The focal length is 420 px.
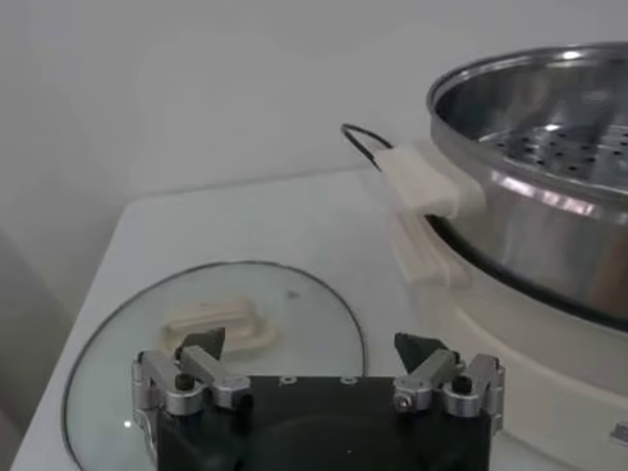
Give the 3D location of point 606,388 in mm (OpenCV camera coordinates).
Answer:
(166, 87, 247)

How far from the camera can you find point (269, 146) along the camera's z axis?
64.6 centimetres

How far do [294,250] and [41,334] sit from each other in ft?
1.914

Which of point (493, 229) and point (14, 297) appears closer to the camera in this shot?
point (493, 229)

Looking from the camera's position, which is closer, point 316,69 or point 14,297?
point 316,69

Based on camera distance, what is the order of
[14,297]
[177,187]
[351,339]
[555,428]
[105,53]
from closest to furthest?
[555,428]
[351,339]
[105,53]
[177,187]
[14,297]

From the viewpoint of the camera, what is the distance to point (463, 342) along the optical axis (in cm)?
31.8

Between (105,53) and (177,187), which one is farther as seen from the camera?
(177,187)

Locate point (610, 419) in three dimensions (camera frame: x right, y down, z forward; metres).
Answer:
(0.174, 0.108, 0.255)

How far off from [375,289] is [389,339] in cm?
6.9

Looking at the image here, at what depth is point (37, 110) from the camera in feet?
1.828

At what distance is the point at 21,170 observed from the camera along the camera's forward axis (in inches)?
23.47

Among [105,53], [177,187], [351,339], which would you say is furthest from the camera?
[177,187]

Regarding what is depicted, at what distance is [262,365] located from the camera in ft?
1.249

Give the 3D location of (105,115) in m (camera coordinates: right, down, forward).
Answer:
(-0.296, -0.169, 0.577)

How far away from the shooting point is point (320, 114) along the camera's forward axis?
63.3 centimetres

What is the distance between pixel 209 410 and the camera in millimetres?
142

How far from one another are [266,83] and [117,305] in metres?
0.358

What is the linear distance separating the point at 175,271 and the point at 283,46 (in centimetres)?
33.3

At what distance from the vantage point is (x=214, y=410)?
14.2 cm

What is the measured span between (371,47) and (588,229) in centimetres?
46.9

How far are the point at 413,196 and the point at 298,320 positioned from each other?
0.708 ft

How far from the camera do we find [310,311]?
433mm
